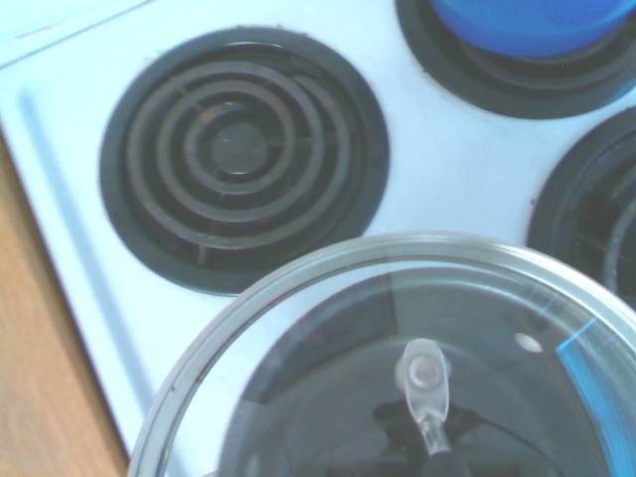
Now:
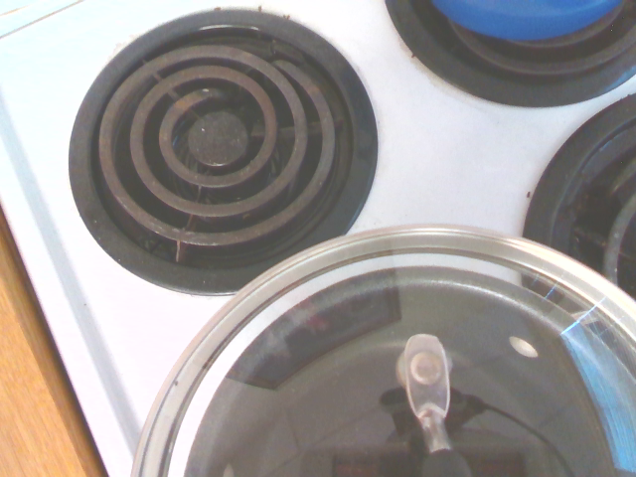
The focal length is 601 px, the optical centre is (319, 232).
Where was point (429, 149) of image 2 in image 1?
[439, 159]
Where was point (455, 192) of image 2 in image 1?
[464, 199]
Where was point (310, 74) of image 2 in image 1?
[326, 87]
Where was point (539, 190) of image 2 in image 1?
[542, 197]
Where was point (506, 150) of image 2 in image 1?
[511, 160]
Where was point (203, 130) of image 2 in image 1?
[225, 141]
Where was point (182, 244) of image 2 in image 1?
[205, 248]
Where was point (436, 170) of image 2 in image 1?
[446, 178]
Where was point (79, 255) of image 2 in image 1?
[107, 258]
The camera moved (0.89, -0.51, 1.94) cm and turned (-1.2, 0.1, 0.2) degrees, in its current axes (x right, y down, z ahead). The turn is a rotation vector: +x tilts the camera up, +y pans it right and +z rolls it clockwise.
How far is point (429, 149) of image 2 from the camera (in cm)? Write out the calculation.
Match in image 1: (439, 159)
Lens distortion: small
With the camera's turn undone = (439, 159) rotated by (1.2, -0.1, -0.2) degrees = (438, 146)
Parallax in x = 438 - 429 = 9 px, too small to triangulate
Depth by eye ≈ 36.3 cm
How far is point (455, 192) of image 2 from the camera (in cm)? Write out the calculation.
Match in image 1: (464, 199)
Lens distortion: small
With the camera's turn undone = (464, 199) rotated by (1.2, -0.1, -0.2) degrees = (463, 186)
Parallax in x = 463 - 455 = 8 px, too small to triangulate
Depth by eye ≈ 35.6 cm
